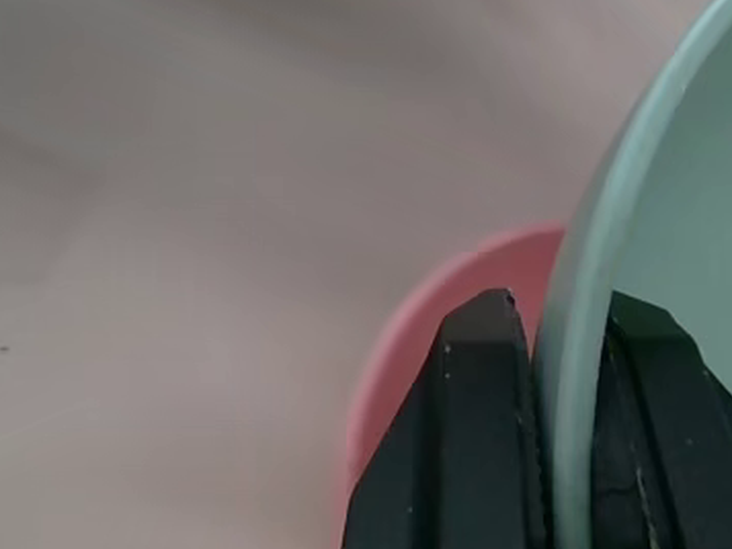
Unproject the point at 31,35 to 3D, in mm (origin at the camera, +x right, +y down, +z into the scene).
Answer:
(-83, -60, 209)

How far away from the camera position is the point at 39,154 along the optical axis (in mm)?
199

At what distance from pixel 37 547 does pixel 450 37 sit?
0.18m

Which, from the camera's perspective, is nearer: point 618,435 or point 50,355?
point 618,435

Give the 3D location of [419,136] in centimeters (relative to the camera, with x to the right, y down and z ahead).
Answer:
(1.6, -4.1, 23.7)

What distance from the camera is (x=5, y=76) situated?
0.665 ft

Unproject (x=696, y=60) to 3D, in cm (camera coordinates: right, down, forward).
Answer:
(3.0, -2.0, 7.0)

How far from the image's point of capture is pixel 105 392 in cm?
18.5

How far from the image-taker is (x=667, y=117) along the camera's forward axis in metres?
0.07

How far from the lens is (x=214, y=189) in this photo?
210 mm

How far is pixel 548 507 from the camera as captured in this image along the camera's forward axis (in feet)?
0.22

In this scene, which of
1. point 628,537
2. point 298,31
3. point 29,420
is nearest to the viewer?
point 628,537

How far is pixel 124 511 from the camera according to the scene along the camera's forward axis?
178 millimetres

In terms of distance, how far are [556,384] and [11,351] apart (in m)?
0.14

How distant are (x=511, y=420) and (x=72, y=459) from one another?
0.445ft

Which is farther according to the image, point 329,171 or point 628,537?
point 329,171

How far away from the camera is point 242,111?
22.1 centimetres

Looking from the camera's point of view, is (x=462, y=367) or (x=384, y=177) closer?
(x=462, y=367)

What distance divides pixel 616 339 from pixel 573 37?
0.753ft

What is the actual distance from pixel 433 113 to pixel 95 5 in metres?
0.10

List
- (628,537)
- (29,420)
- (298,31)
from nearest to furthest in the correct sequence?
1. (628,537)
2. (29,420)
3. (298,31)

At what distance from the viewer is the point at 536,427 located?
0.07m
